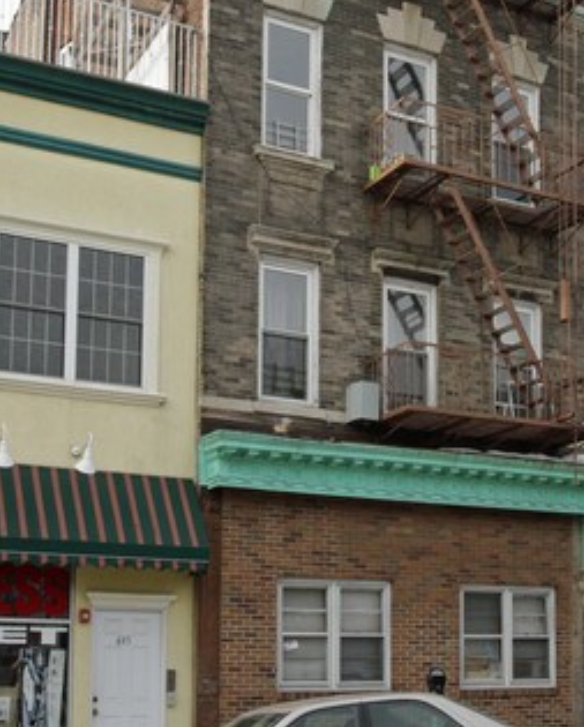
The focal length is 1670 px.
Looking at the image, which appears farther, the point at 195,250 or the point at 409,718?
the point at 195,250

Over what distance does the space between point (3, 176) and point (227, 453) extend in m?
4.03

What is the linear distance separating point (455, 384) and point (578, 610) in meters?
3.59

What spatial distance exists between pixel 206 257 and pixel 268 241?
35.9 inches

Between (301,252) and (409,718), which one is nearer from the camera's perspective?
(409,718)

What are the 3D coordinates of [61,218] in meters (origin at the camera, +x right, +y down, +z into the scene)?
(-2.63, -1.67, 19.25)

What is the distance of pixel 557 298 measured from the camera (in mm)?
23277

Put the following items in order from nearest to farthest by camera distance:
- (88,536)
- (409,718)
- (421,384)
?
1. (409,718)
2. (88,536)
3. (421,384)

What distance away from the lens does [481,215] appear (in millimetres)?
22557

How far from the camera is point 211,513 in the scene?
19.7 meters

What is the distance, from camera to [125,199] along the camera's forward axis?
1974 cm

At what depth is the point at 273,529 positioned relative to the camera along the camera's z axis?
20061 millimetres

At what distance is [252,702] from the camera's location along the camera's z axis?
778 inches

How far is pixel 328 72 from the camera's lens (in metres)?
21.6

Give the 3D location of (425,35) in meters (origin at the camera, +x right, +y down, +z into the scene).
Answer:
(1.82, -4.47, 22.53)

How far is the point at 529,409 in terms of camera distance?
22.2 metres

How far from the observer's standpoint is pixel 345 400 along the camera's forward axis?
20982 mm

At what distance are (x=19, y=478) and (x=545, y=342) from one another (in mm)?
8158

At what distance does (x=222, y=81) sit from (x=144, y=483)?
5.12m

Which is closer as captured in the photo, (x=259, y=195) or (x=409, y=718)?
(x=409, y=718)

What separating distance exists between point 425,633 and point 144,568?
417 cm

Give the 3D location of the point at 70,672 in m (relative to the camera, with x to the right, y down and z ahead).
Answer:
(-2.40, 3.35, 18.75)

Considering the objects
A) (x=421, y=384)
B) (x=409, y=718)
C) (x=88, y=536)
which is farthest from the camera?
(x=421, y=384)
